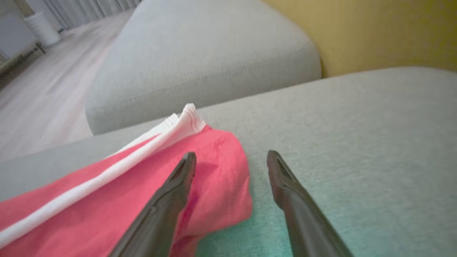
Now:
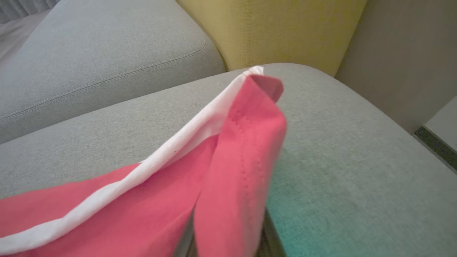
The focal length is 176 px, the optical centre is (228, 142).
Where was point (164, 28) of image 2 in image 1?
[262, 25]
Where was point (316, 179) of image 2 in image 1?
out of view
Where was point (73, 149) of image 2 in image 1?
hidden
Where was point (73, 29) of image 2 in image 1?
[167, 25]
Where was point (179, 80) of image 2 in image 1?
[276, 79]
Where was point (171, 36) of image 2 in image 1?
[272, 33]
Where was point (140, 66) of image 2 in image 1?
[242, 63]
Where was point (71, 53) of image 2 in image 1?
[173, 47]
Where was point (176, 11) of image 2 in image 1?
[268, 9]
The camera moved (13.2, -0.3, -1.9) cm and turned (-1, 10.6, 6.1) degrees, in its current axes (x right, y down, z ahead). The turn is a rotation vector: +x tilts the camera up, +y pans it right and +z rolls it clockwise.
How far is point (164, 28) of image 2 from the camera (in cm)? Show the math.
Match in image 1: (262, 25)
Lens distortion: small
Corrected for the turn = (262, 25) rotated by (1, -10.6, -6.1) degrees = (217, 21)
Shift in x = 217 - 164 = 53 px
Pixels from centre = 217 - 228 = -11 px
Depth = (focal length · move right - pixels from centre · move ahead) / shift = (176 · 13.2 - (-11) · (-1.9)) / 53 = (2323.2 - 20.9) / 53 = 2302.3 / 53 = 43.4 cm
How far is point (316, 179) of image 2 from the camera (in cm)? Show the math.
Match in image 1: out of view, so can't triangulate
Estimated depth ≈ 14.7 cm
